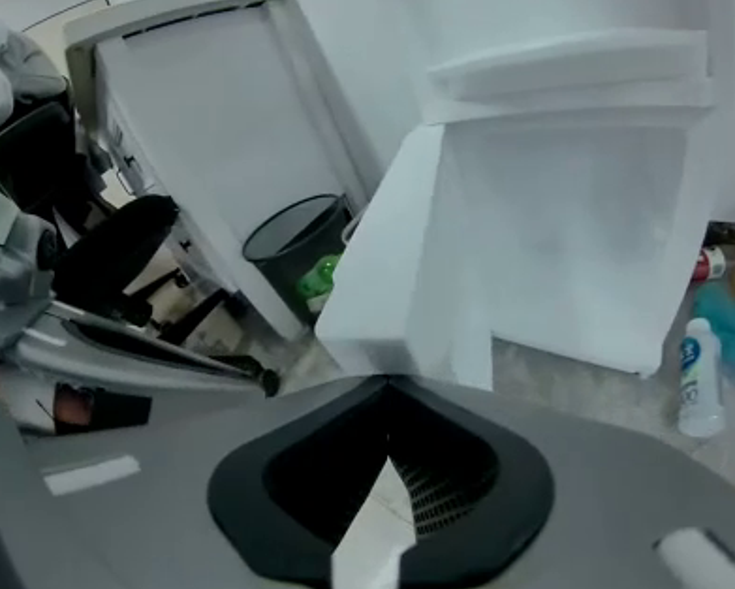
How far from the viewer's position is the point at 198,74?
1.371 ft

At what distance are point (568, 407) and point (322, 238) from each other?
50.4 cm

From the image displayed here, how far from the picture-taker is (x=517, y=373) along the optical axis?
434 mm

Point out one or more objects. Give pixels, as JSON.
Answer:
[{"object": "door", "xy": [410, 243]}]

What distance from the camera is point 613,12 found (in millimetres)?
97

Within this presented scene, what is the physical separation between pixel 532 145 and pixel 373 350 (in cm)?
23.6

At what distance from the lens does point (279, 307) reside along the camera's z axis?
0.696 metres

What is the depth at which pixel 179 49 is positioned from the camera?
372 mm

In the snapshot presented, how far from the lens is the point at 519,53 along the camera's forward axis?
0.472 ft

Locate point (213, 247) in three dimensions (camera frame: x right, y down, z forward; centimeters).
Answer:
(-31.7, -8.5, 54.6)

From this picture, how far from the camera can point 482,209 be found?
0.993 feet

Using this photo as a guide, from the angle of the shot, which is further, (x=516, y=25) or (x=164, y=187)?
(x=164, y=187)

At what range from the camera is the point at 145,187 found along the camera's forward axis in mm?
555

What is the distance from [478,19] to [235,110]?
535 millimetres

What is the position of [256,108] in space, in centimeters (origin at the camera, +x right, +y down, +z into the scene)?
(-26.0, -40.3, 52.9)

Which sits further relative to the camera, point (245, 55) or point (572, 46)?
point (245, 55)

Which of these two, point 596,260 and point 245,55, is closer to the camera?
point 596,260

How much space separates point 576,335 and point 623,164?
265mm
